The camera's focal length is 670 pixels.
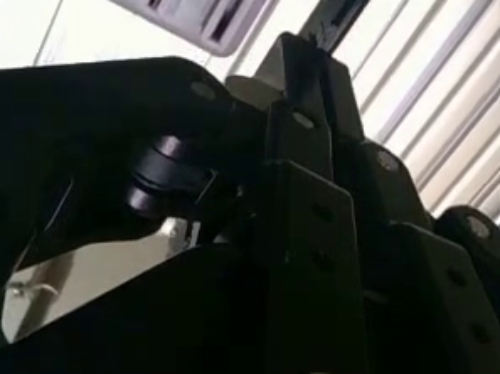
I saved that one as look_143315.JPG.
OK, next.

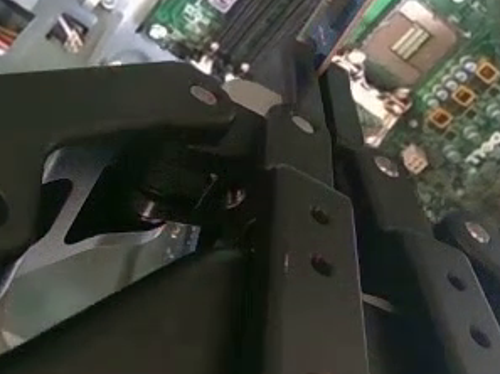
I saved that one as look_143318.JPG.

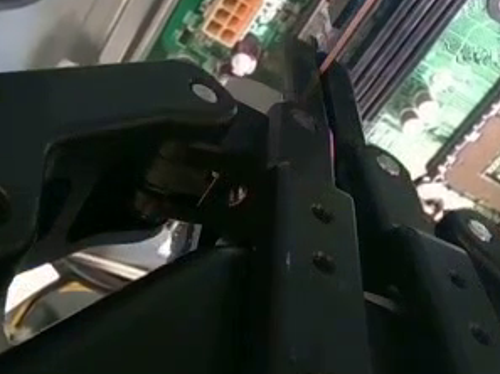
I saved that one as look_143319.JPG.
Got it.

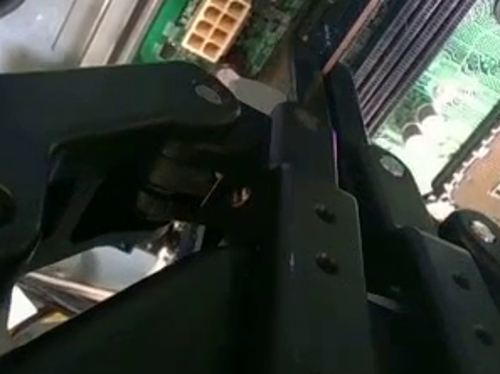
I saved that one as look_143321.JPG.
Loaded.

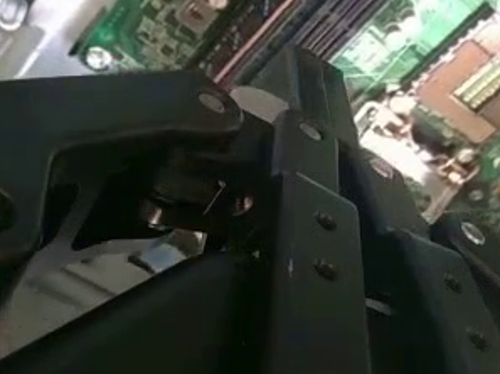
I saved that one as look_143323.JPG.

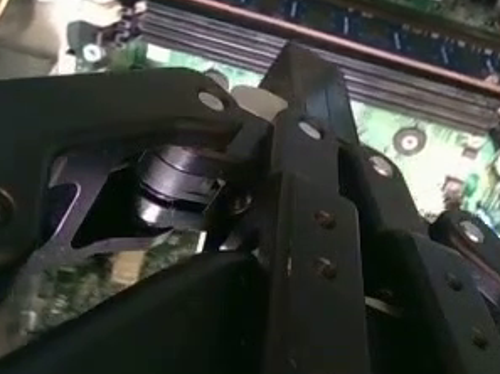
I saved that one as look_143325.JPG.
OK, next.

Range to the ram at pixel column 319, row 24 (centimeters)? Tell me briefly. 18.8 cm, roughly.
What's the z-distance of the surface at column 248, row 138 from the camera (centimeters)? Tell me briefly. About 11.8 cm from the camera.
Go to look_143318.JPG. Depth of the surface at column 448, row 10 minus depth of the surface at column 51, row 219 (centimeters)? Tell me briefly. The surface at column 448, row 10 is farther by 24.9 cm.
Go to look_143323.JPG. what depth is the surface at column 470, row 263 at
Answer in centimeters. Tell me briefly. Close to 11.0 cm.
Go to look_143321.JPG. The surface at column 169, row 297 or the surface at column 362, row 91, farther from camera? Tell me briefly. It would be the surface at column 362, row 91.
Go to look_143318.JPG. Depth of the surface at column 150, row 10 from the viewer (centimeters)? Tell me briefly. 35.9 cm from the camera.
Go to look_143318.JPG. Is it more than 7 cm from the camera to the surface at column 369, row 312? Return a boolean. true
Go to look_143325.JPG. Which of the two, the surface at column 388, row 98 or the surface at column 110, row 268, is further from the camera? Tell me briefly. The farther one is the surface at column 110, row 268.
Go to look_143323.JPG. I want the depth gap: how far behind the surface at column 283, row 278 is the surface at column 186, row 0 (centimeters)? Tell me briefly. 13.2 cm behind.
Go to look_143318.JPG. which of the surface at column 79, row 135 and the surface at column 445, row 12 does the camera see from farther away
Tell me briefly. the surface at column 445, row 12
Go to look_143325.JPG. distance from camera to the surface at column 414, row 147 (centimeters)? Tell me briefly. It's roughly 24.5 cm from the lens.
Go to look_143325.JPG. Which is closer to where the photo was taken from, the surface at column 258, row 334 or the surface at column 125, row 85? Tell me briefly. That's the surface at column 258, row 334.
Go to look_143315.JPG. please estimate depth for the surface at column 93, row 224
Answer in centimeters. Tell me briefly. Estimated at 10.3 cm.
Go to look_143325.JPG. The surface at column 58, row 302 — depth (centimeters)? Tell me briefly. About 31.5 cm from the camera.
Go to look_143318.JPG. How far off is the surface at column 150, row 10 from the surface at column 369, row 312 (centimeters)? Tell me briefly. Best guess: 29.9 cm.
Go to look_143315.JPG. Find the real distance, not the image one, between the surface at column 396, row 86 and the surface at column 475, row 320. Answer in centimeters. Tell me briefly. Straight line: 30.9 cm.
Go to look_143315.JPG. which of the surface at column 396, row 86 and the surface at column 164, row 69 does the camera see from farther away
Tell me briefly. My answer is the surface at column 396, row 86.
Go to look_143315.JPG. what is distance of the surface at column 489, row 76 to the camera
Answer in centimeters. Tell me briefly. 37.1 cm or so.
